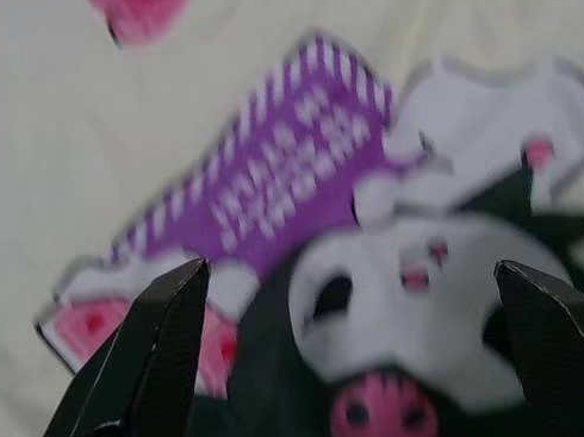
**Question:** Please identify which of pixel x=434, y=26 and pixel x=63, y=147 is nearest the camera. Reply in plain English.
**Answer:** Pixel x=434, y=26 is in front.

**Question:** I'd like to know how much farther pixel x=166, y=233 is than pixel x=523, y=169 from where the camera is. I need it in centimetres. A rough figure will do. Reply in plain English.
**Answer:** It's 5 cm deeper.

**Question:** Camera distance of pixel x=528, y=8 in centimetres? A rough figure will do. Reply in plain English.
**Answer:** 16 cm.

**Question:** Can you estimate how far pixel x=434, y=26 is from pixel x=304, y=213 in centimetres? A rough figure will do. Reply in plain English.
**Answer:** Straight line: 9 cm.

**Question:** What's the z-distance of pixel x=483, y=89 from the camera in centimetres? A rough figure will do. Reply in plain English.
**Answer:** 16 cm.

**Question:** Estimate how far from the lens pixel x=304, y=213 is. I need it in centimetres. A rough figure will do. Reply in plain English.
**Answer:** Looks like 18 cm.

